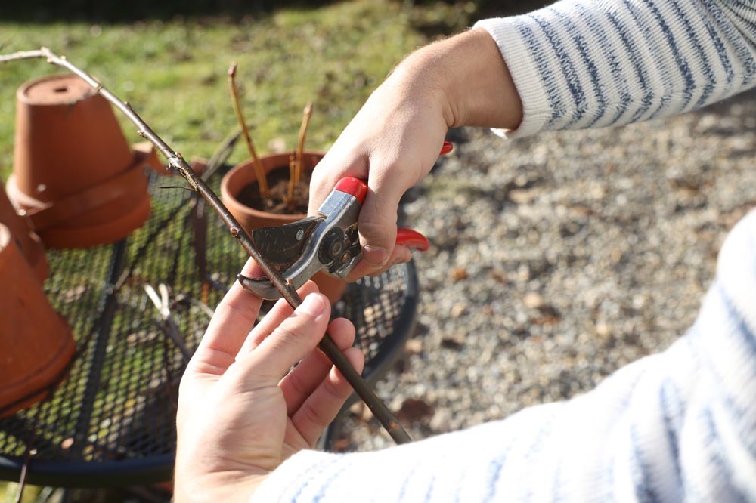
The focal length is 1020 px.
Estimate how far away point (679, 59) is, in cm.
80.3
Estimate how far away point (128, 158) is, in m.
0.944
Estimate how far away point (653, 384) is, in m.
0.520
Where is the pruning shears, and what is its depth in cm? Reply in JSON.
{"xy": [321, 239], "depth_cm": 72.5}
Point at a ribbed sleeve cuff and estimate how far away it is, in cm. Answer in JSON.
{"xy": [519, 76], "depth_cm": 77.9}
